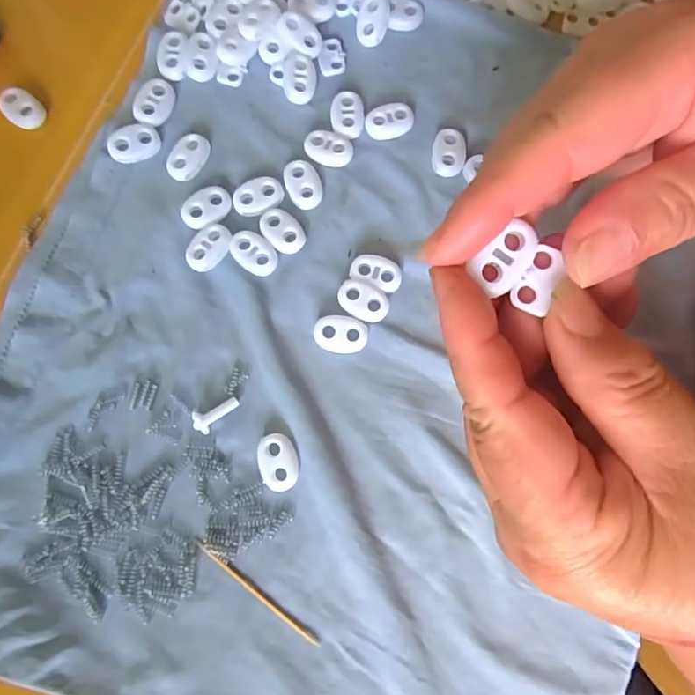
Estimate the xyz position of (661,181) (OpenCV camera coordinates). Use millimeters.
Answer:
(78, -41, 126)

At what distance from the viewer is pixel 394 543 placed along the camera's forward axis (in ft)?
0.67

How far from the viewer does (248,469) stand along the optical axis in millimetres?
212

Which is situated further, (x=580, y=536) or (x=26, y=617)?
(x=26, y=617)

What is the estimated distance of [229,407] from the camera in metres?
0.21

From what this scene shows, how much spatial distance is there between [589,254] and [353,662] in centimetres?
16.9

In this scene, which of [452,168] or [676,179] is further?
[452,168]

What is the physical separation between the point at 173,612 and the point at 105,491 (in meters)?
0.05

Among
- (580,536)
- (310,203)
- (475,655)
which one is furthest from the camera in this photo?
(310,203)

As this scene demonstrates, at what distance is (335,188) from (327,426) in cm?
10.5

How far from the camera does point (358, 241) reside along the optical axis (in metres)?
0.23

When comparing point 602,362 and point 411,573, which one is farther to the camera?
point 411,573

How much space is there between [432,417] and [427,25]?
0.19 metres

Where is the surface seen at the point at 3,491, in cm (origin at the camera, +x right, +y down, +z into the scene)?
(-13.7, 5.7, 21.1)

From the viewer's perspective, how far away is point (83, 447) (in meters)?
0.21

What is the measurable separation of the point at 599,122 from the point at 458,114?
13.1 cm

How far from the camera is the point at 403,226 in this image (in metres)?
0.23

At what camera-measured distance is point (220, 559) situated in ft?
0.67

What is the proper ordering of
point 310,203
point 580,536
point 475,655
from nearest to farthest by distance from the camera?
point 580,536
point 475,655
point 310,203

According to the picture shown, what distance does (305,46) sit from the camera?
23.7 centimetres

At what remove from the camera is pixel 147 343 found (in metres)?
0.22

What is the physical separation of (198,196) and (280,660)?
7.46 inches

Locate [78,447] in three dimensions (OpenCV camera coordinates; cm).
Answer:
(-10.9, 4.0, 21.3)
